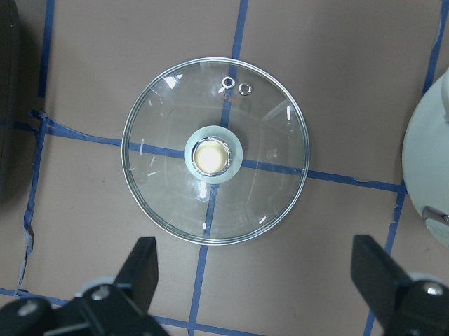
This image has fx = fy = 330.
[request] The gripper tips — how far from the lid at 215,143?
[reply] 20.9 cm
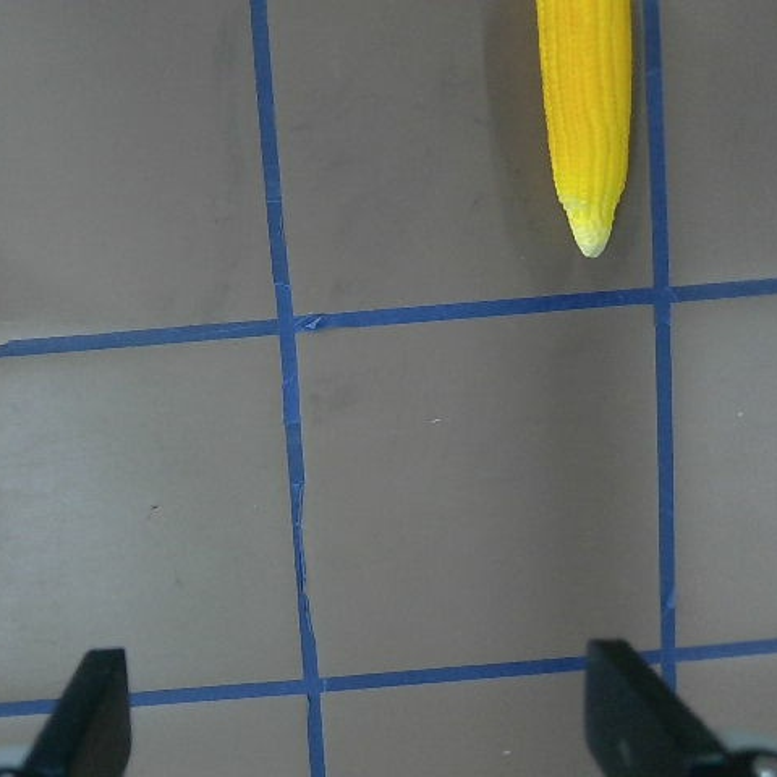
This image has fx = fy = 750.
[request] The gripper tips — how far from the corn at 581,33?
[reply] 38.5 cm
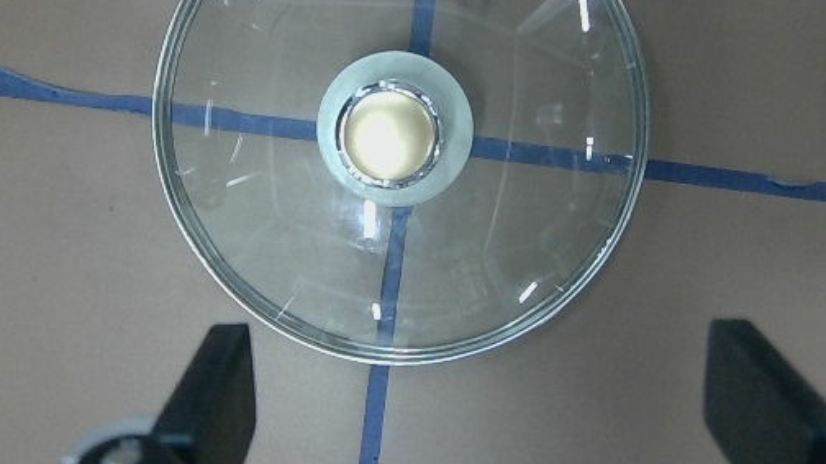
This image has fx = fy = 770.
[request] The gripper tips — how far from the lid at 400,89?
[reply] 16.9 cm
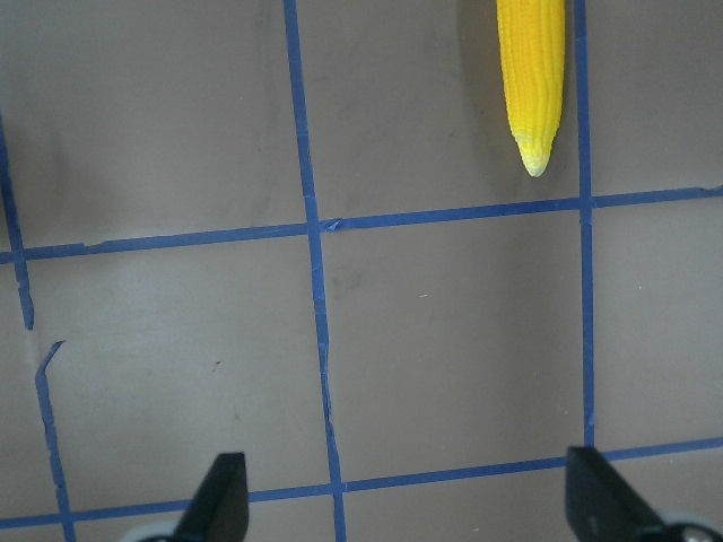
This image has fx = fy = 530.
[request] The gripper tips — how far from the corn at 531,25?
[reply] 34.9 cm
